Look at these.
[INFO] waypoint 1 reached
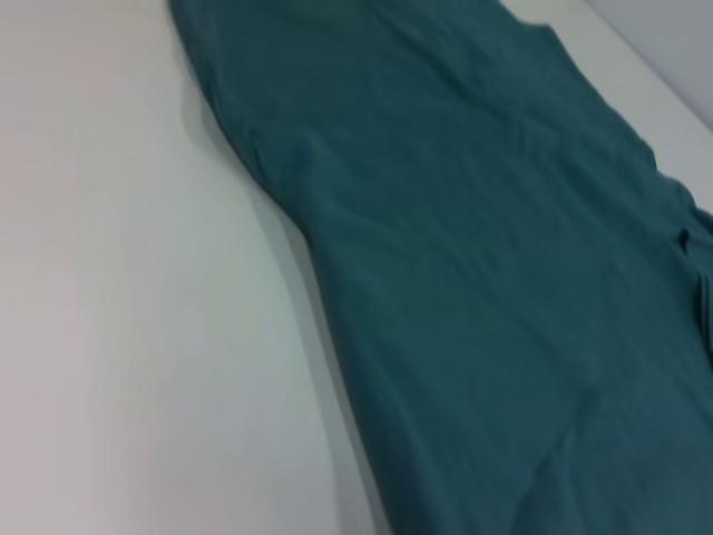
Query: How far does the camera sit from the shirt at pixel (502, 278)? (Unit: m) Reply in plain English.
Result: That's 0.365 m.
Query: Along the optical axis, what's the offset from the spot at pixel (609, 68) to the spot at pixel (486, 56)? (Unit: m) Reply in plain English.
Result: Something like -0.271 m.
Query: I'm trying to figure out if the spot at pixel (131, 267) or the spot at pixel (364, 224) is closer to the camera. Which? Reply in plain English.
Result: The spot at pixel (131, 267) is the nearer one.
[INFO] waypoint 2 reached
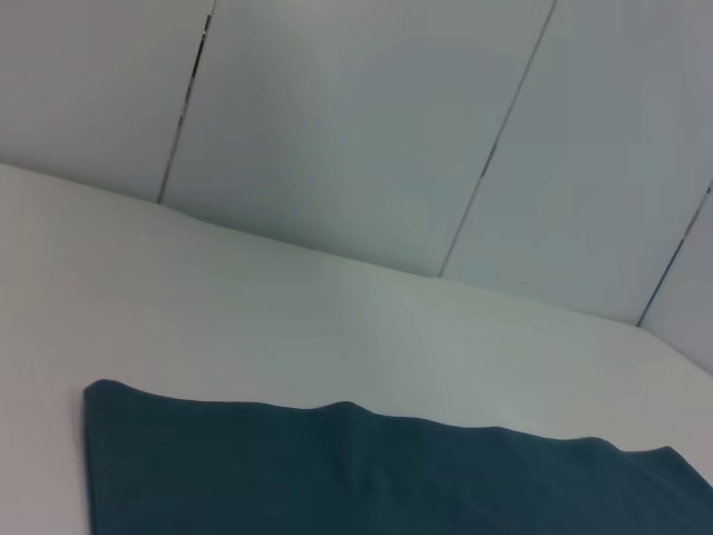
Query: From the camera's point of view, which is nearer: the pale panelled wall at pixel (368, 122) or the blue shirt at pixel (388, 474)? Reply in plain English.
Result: The blue shirt, I think.
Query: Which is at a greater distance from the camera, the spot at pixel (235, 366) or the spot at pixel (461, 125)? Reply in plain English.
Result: The spot at pixel (461, 125) is more distant.
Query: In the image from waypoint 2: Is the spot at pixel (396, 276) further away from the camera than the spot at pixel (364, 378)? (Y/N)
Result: Y
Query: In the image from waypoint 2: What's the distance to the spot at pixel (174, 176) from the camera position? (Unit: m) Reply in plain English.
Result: About 0.807 m from the camera.
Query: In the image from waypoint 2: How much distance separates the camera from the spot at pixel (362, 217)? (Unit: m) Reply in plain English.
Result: About 0.889 m from the camera.
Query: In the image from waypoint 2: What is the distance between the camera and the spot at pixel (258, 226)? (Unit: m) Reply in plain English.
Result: 0.856 m.
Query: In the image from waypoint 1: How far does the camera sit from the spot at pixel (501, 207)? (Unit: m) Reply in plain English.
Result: Roughly 0.429 m.
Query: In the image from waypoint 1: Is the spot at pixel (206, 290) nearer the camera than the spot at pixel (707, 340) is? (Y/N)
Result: Y
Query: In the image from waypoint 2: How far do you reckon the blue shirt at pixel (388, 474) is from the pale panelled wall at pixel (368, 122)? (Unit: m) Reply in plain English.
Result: I get 0.509 m.
